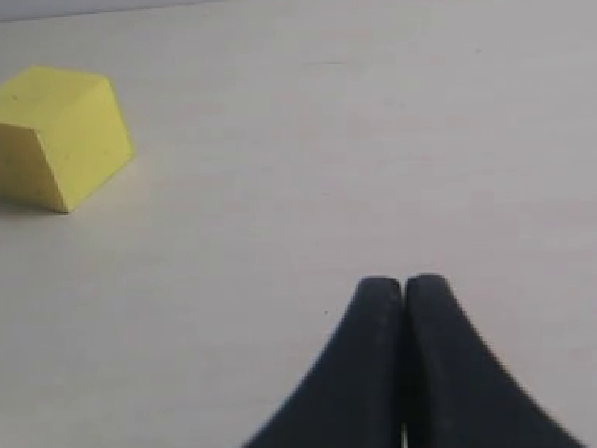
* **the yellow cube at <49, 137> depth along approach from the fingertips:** 29.4 cm.
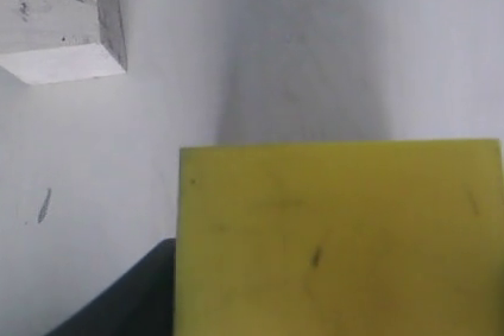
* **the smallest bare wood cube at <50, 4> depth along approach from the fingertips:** 12.4 cm.
